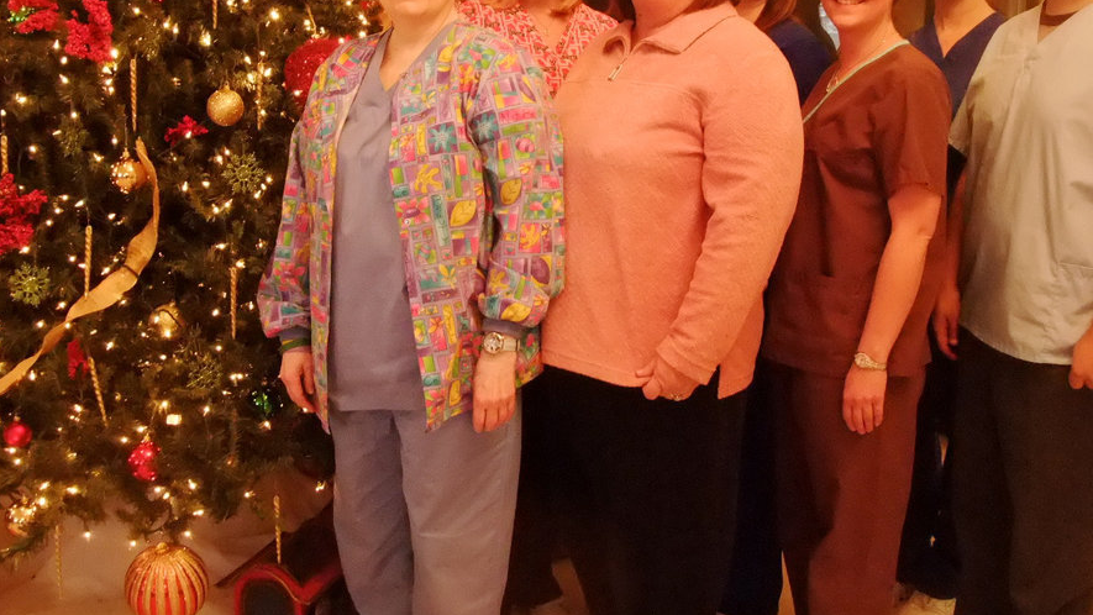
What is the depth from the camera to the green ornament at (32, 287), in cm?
188.7
